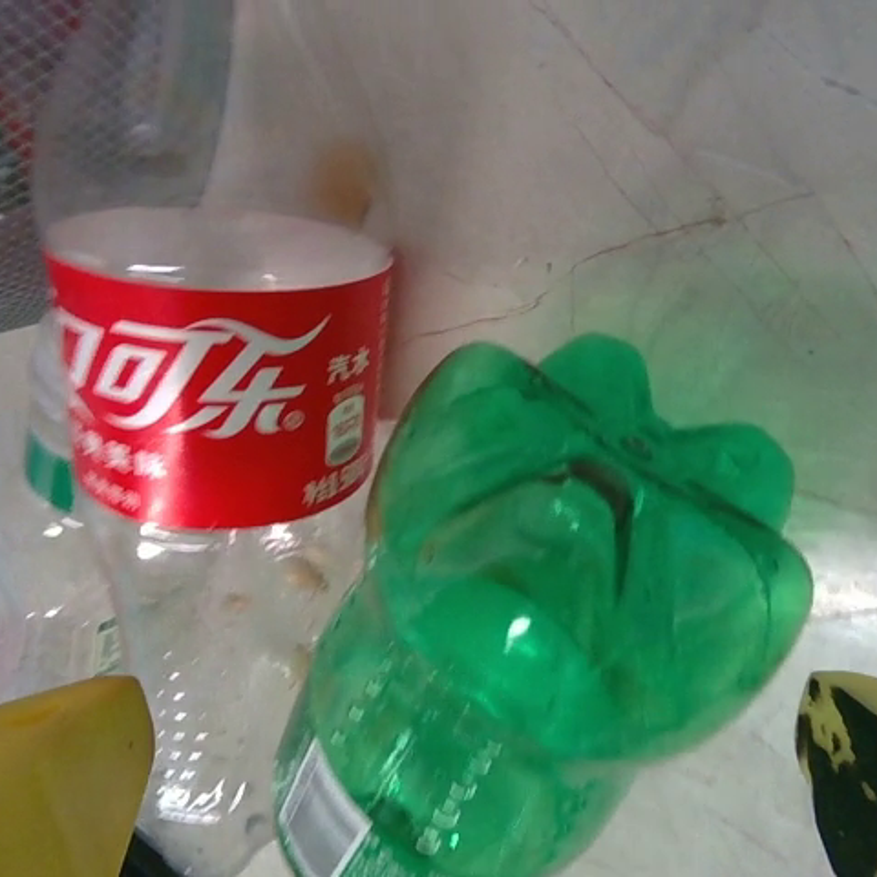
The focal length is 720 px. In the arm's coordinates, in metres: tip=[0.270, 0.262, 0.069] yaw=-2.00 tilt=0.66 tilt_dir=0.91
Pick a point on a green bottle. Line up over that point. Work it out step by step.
Green bottle: pixel (585, 589)
Spot straight below the gripper: (472, 711)
Error right in the image ~ 0.011 m
Error up in the image ~ 0.019 m
Image right, in the arm's axes = (cos(yaw), sin(yaw)) = (cos(-2.00), sin(-2.00)) = (-0.416, -0.909)
Image up, in the arm's axes = (-sin(yaw), cos(yaw)) = (0.909, -0.416)
Move = error right * image right + error up * image up = 0.011 * (-0.416, -0.909) + 0.019 * (0.909, -0.416) = (0.013, -0.018) m
Target = tip + move = (0.270, 0.262) + (0.013, -0.018) = (0.283, 0.244) m
Length of the move = sqrt(0.013**2 + (-0.018)**2) = 0.022 m
Lined up before moving (within 0.02 m)? 0.022 >= 0.02, so no
